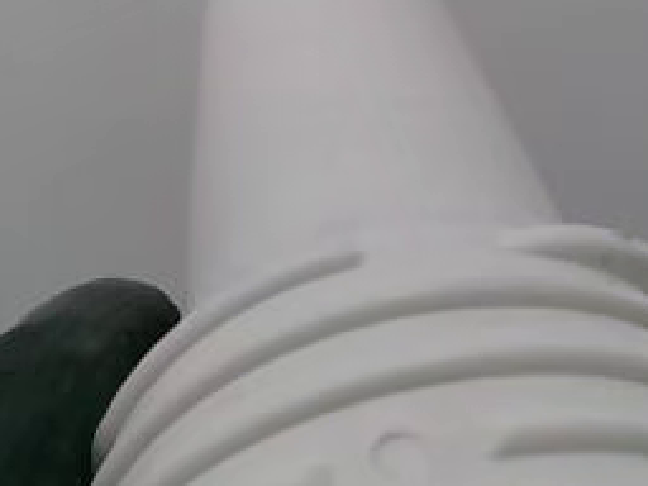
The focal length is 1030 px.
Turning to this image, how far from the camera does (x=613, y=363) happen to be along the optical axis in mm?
63

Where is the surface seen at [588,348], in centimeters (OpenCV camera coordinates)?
(1.6, 0.6, 6.3)

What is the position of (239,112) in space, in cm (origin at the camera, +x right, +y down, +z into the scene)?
(-0.8, -1.3, 9.8)

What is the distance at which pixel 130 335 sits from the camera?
8.1 centimetres

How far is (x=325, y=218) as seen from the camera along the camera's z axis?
0.080m

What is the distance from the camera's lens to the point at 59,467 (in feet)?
0.227

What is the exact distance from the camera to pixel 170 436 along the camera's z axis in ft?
0.214

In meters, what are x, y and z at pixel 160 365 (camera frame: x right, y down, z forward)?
(-0.011, 0.008, 0.071)

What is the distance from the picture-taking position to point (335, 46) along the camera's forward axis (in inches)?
3.92

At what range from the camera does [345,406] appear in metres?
0.061

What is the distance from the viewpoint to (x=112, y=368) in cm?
7.8

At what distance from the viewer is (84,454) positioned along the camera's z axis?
0.071 metres
